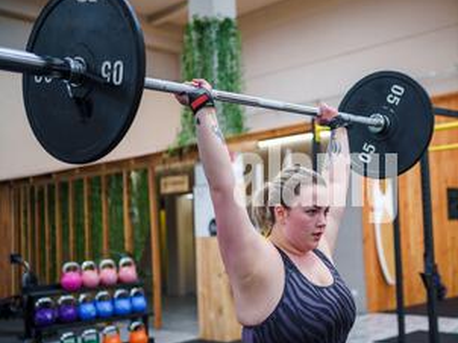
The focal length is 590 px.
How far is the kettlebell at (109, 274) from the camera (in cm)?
476.2
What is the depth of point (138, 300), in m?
4.750
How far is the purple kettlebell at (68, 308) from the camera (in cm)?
437.5
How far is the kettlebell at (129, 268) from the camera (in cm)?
490.6
